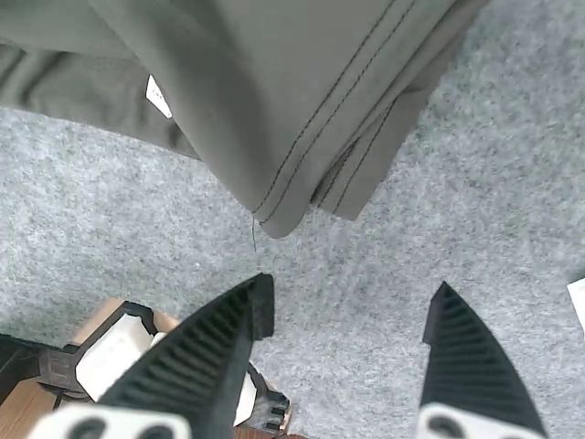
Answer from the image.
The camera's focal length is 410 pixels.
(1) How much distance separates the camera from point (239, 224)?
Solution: 20.2 centimeters.
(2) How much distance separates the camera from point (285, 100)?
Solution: 17.4 centimeters.
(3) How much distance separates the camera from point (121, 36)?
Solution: 16.2 centimeters.
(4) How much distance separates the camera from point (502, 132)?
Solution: 17.3 centimeters.
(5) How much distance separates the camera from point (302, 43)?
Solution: 16.3 centimeters.
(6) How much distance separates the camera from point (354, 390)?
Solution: 25.8 centimeters.
